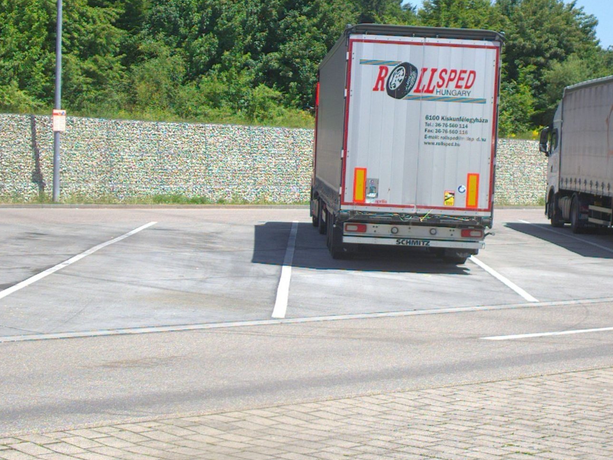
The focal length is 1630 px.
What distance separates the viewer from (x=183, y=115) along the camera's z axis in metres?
52.8

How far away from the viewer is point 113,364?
1372 cm

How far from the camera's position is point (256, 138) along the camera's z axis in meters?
54.4

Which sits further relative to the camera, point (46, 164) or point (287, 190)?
point (287, 190)

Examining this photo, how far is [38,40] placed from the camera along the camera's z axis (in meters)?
51.1

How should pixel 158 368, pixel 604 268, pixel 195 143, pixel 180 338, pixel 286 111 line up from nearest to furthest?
1. pixel 158 368
2. pixel 180 338
3. pixel 604 268
4. pixel 195 143
5. pixel 286 111

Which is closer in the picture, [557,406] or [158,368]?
[557,406]

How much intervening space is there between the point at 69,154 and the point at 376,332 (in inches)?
1293

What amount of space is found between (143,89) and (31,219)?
1768 cm

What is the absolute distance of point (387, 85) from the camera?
2650cm

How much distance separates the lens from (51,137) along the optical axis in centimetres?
4856

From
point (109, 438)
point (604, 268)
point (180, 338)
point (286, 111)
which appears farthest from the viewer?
point (286, 111)

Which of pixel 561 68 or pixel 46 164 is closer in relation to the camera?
pixel 46 164

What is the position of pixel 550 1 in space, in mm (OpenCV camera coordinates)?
(10959, -10170, 72867)

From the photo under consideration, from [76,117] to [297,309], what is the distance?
95.3ft

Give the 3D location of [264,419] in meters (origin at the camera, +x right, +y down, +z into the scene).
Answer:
(-0.24, 1.09, 9.41)

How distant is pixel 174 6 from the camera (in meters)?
56.3

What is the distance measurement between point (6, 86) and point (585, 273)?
2722cm

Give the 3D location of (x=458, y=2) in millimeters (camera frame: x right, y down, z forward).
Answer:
(6519, -9678, 69626)

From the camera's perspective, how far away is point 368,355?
48.1ft

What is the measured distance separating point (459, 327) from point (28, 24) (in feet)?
118

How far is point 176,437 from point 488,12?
6220 centimetres

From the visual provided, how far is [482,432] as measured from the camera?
30.7 ft
